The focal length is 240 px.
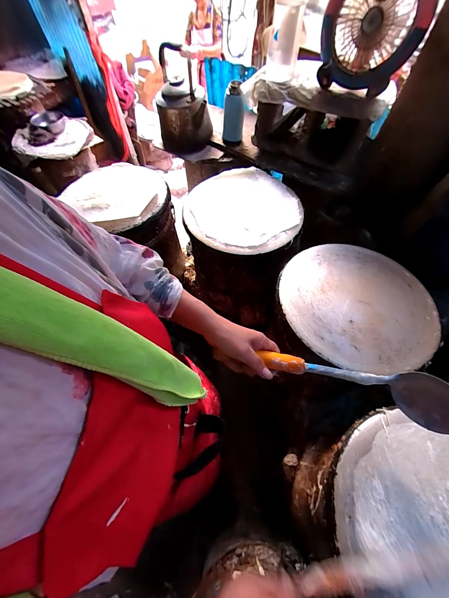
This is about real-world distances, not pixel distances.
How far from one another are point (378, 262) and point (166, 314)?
0.596m

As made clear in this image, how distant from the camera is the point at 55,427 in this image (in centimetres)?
16.3

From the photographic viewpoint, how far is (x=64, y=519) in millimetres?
163

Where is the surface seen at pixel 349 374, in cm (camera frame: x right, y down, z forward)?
(19.1, 11.5, 36.6)

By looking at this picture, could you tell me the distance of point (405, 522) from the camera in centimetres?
36.6

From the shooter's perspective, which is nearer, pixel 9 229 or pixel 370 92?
pixel 9 229

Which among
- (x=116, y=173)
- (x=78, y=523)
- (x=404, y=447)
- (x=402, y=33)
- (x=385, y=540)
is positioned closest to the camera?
(x=78, y=523)

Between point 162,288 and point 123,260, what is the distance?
0.247 ft

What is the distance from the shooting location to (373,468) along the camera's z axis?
408 mm

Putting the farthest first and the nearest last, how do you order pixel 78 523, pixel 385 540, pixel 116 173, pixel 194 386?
1. pixel 116 173
2. pixel 385 540
3. pixel 194 386
4. pixel 78 523

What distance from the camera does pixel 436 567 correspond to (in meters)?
0.333

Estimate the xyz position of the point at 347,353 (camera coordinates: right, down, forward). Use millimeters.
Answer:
(263, 118, 513)

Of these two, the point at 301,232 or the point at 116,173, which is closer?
the point at 301,232

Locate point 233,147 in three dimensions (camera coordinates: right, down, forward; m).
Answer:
(0.038, -0.662, 1.044)

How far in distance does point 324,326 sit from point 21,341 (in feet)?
1.735

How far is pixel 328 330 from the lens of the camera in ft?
1.761

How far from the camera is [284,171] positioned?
3.105ft

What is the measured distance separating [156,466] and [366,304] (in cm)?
53.4

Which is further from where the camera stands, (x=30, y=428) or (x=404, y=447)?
(x=404, y=447)

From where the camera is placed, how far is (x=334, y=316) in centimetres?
55.3

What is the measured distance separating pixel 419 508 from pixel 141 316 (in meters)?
0.515

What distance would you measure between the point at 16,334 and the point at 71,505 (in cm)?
12.7

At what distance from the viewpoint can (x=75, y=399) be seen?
179mm
